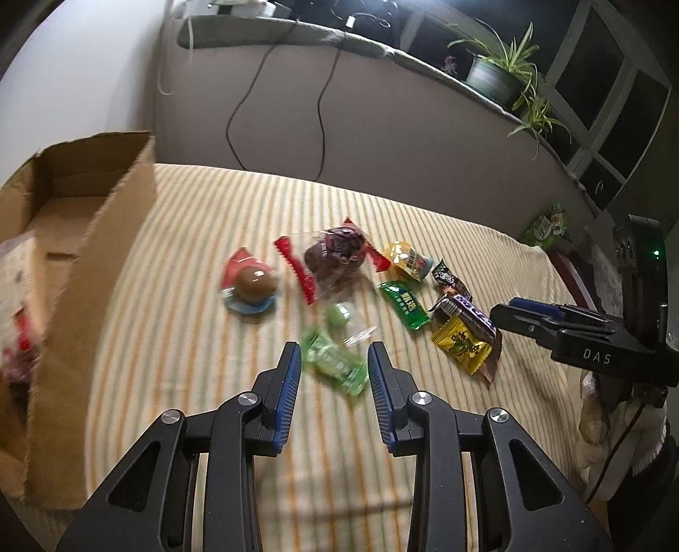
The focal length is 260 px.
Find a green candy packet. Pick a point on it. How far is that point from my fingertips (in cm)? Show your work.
Where the fingertips would meet: at (334, 349), depth ~ 13.1 cm
Green candy packet: at (397, 290), depth ~ 20.3 cm
Ahead = object depth - fingertip depth = 20.3 - 13.1 = 7.2 cm
Right of the fingertips ~ 5.0 cm
Down from the fingertips ~ -2.8 cm
Total distance = sqrt(ahead**2 + right**2 + down**2) = sqrt(7.2**2 + 5.0**2 + (-2.8)**2) = 9.2 cm
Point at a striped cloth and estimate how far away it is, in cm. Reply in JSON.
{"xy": [173, 347], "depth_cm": 12.8}
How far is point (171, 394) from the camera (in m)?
0.11
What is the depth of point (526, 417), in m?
0.16
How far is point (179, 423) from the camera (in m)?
0.06
